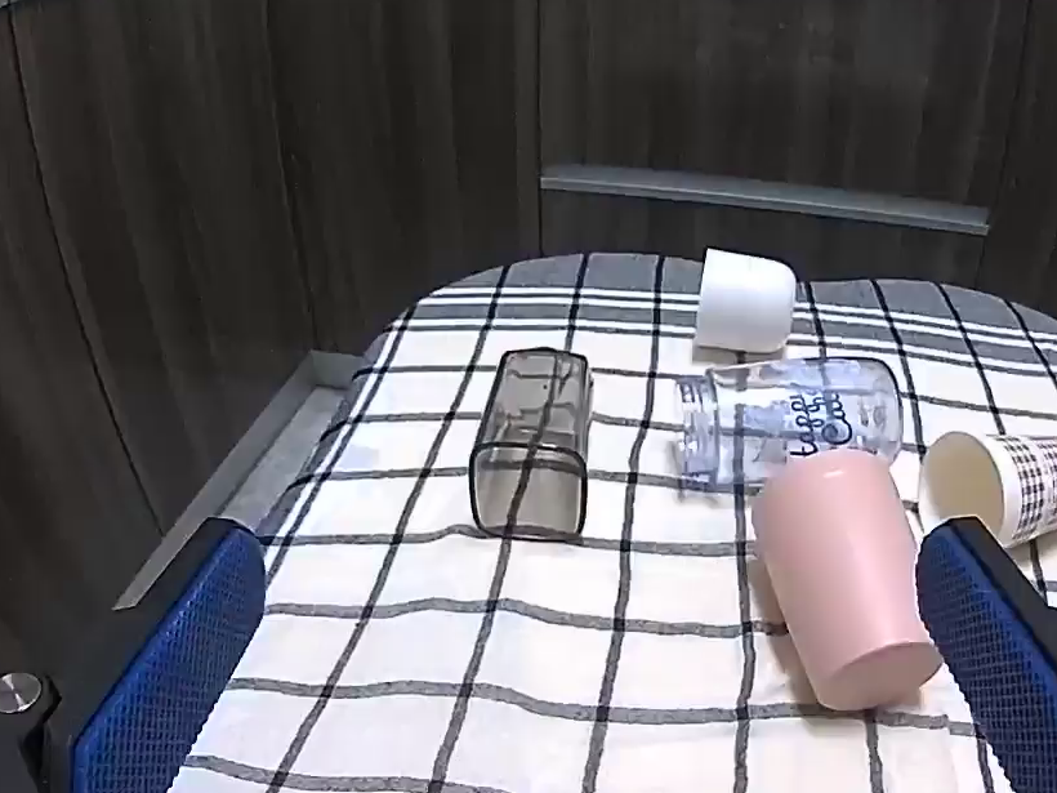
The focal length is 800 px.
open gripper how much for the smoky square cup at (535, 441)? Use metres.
0.055 m

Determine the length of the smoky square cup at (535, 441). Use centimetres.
10.4 cm

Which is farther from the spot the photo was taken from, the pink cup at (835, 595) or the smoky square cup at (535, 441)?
the smoky square cup

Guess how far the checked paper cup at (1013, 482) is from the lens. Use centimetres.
35.3 cm

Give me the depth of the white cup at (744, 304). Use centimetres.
52.7 cm

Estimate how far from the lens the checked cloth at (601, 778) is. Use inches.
11.1 in

